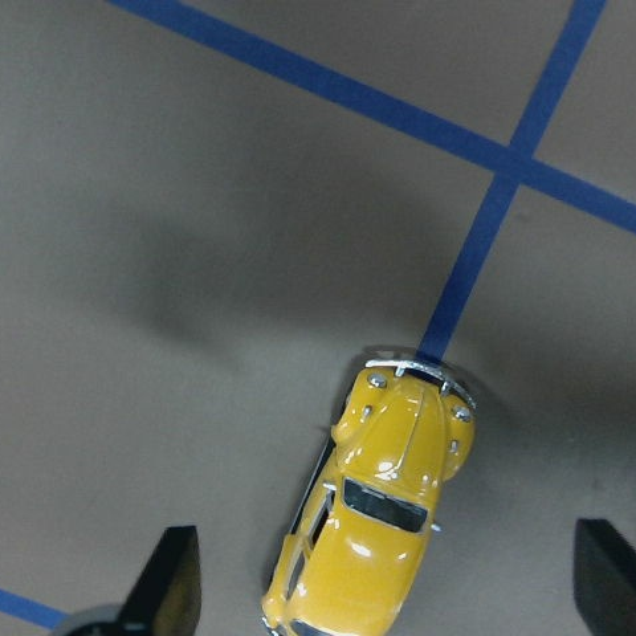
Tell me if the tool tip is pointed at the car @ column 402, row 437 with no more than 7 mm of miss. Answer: no
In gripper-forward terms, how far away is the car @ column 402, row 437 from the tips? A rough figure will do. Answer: Along the tool axis, the car @ column 402, row 437 sits beyond the tool tip by 4 cm.
